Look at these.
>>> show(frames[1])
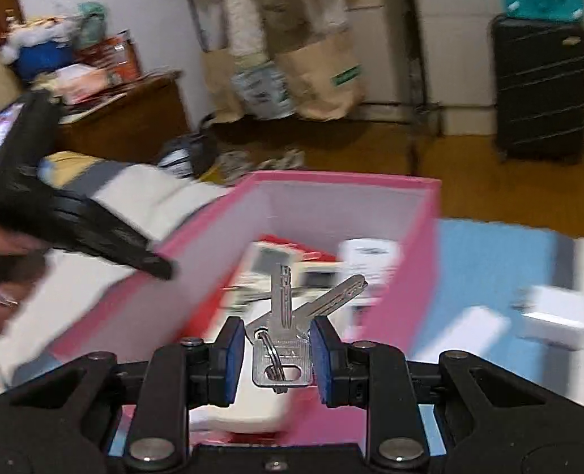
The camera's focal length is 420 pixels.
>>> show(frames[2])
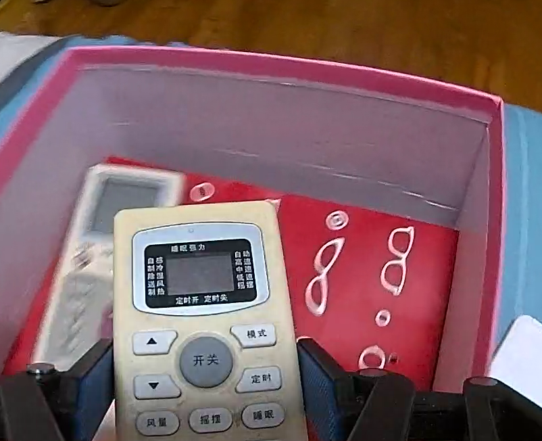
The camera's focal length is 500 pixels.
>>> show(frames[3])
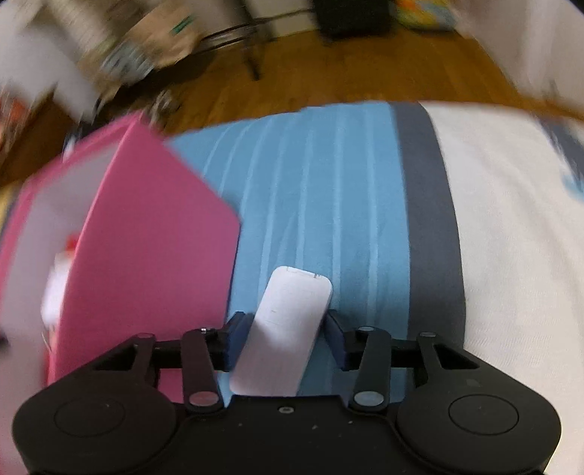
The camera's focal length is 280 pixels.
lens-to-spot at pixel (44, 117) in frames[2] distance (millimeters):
235
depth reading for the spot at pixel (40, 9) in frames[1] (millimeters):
1133
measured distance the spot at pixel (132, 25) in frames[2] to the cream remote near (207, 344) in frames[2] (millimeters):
1143
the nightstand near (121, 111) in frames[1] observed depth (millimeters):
1153
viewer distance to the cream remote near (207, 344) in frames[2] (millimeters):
122
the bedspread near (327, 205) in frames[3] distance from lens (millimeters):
179
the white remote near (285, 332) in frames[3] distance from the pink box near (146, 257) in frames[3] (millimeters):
82
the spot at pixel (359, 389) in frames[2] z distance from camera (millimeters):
98
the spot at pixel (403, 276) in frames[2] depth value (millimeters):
242
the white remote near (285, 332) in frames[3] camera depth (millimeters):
146
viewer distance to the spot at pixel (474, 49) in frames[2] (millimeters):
1002
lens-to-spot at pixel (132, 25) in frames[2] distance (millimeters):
1103
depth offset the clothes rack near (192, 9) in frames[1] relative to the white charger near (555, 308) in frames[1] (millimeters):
1408
